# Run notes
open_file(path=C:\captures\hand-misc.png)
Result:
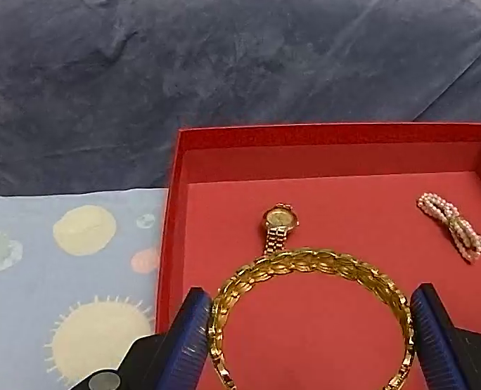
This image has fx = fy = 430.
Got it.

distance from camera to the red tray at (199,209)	30.5 cm
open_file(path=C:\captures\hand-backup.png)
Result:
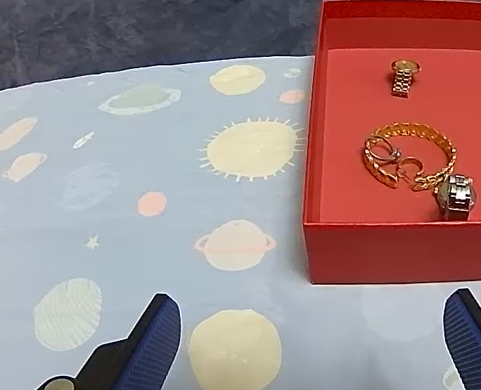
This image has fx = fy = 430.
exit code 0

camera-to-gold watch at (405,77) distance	30.3 cm
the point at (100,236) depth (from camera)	26.7 cm
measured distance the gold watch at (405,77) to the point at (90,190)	24.5 cm
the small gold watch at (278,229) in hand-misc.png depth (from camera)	27.3 cm
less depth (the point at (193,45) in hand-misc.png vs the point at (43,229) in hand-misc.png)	The point at (43,229) in hand-misc.png
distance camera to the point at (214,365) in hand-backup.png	19.7 cm
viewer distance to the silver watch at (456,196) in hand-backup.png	19.7 cm
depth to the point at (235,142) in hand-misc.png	30.2 cm
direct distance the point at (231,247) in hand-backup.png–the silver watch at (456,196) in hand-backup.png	12.4 cm
